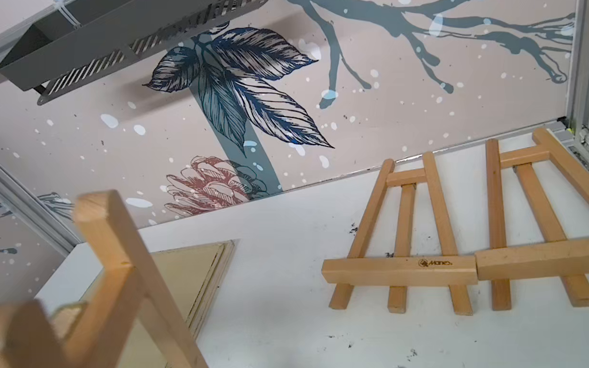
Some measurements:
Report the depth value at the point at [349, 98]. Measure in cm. 60.1 centimeters
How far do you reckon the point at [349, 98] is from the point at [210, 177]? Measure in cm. 35.5 centimeters
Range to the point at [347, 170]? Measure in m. 0.684 meters
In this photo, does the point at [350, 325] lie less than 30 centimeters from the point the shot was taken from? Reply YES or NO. NO
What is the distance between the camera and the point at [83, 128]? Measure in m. 0.728 meters
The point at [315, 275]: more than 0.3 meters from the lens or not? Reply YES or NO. YES
